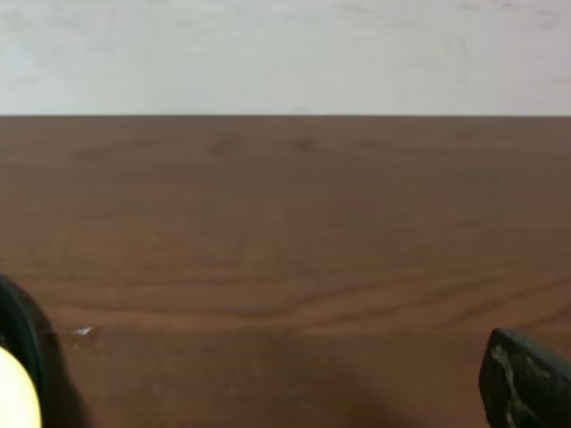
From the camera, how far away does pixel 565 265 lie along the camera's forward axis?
0.409 metres

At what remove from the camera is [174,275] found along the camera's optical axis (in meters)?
0.364

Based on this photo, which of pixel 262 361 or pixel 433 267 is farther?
pixel 433 267

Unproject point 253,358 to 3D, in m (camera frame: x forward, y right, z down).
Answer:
(0.309, -0.020, 0.086)

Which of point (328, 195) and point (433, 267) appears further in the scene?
point (328, 195)

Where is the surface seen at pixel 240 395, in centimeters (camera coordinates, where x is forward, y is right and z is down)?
(28.7, -2.6, 10.1)

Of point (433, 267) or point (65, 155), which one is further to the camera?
point (65, 155)

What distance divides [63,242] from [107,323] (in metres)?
0.099

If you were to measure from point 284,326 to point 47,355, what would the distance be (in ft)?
0.481

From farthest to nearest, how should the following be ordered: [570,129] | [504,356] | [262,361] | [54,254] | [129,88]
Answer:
1. [570,129]
2. [129,88]
3. [54,254]
4. [262,361]
5. [504,356]

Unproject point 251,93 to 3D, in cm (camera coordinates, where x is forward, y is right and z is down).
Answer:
(59.0, -4.0, -14.2)

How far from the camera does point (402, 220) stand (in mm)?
445

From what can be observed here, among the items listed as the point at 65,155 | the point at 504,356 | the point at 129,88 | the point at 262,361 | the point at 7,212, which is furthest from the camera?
the point at 129,88

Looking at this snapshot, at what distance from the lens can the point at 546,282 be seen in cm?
39.1

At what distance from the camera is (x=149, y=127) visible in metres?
0.559

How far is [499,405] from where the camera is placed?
9.7 cm

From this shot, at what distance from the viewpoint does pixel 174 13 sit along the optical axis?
0.528 meters

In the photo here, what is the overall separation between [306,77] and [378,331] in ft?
1.129

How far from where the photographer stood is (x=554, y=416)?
3.23 inches

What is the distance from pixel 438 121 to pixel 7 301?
19.86 inches

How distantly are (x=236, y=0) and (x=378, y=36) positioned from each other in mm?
164

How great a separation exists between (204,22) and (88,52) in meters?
0.135

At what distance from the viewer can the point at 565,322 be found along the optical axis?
0.359 metres
